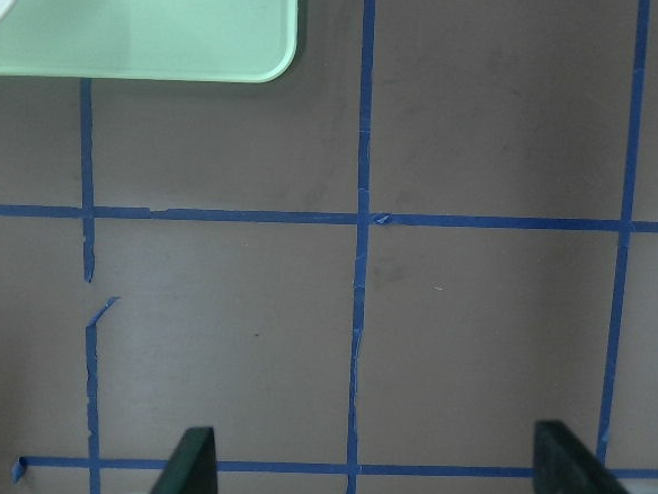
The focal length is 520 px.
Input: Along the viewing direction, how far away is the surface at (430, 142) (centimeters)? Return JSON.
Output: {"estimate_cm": 45.8}
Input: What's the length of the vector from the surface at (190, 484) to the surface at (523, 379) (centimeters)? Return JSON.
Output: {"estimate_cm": 42.8}
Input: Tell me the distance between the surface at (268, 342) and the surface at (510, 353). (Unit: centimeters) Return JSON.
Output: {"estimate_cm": 22.4}
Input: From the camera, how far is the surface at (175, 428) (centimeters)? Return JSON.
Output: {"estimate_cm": 49.0}
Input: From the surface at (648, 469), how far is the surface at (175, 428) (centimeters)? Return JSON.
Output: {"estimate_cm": 45.4}
